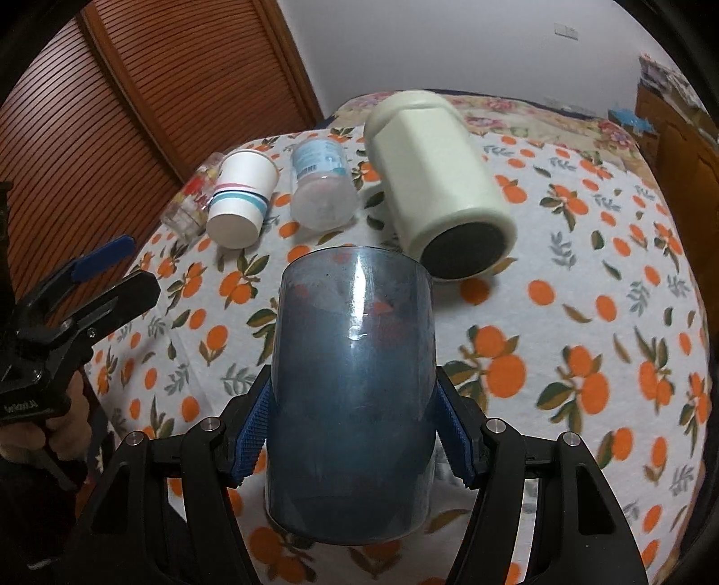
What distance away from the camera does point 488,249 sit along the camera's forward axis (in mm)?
144

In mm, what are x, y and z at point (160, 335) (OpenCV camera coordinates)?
(-188, 36, 222)

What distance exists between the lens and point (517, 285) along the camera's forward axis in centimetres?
16.2

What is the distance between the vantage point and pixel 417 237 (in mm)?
136

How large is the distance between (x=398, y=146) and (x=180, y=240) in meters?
0.27

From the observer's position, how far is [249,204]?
0.22 metres

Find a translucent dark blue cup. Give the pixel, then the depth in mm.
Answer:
[355, 383], 85 mm

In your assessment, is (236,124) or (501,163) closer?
(501,163)

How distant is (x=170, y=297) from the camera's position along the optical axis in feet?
0.81

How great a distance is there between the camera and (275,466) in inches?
3.25

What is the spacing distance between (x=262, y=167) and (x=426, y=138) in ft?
0.56

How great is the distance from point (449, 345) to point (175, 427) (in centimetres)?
20.9

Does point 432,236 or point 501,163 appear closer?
point 432,236

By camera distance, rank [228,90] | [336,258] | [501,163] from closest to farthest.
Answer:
[336,258]
[501,163]
[228,90]

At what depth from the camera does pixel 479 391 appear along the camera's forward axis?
0.14 m

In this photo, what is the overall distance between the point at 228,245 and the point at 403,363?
219mm

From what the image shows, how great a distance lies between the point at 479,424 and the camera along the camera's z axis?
0.08 meters

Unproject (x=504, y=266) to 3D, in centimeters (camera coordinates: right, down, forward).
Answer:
(10.6, -2.3, 17.2)
